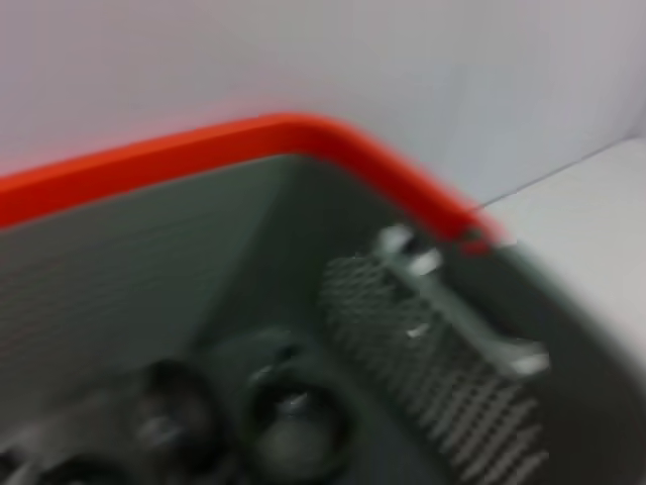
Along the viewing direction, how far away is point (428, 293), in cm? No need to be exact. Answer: 35 cm
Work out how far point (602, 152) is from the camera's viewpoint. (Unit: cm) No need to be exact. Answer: 71 cm
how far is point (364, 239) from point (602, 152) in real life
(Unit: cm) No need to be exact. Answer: 47 cm
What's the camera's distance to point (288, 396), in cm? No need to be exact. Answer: 40 cm
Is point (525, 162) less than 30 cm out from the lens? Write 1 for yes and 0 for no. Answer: 0
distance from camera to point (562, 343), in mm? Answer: 277 mm
